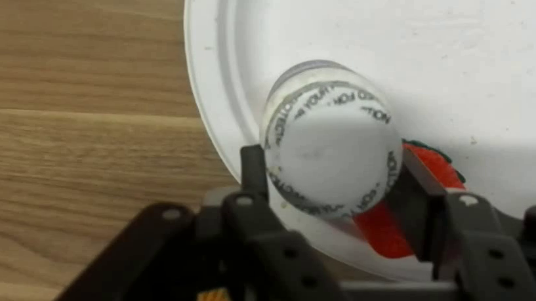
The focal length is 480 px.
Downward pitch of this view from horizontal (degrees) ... 71
